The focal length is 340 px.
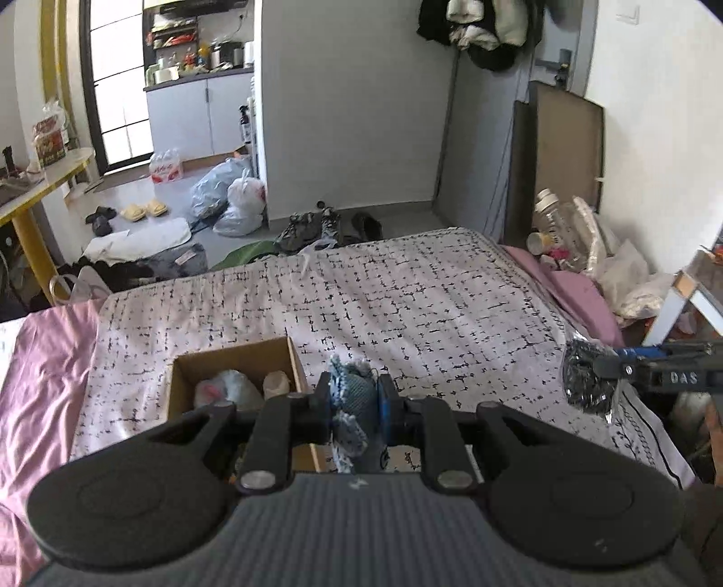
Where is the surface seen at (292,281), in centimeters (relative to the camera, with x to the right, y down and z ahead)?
(-12.4, -3.9, 64.1)

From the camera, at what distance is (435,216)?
183.9cm

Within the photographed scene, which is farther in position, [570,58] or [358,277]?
[570,58]

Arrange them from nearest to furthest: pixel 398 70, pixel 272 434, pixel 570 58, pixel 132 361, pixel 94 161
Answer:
pixel 272 434, pixel 132 361, pixel 570 58, pixel 398 70, pixel 94 161

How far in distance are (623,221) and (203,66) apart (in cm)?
291.2

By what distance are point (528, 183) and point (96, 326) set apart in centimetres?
104.9

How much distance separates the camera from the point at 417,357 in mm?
518

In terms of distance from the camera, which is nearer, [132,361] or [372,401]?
[372,401]

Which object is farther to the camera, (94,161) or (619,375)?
(94,161)

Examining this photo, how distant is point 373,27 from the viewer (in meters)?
1.104

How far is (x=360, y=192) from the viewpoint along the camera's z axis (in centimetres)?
170.0

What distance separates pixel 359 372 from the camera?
0.422 ft

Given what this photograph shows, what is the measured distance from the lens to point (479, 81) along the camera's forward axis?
1.233 meters

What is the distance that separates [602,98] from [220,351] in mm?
1241

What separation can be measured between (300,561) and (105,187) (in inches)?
127.75

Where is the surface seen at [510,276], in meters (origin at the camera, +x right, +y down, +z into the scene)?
(0.322, -0.052, 0.654)

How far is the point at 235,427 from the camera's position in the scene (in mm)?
88

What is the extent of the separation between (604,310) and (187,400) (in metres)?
0.786

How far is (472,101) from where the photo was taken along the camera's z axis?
1328 millimetres

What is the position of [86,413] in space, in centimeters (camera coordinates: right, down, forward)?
(-43.4, 18.0, 38.7)

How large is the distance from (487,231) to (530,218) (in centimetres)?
71.9

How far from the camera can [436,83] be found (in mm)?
1383

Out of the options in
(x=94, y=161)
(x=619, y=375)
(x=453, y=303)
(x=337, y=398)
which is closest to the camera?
(x=337, y=398)
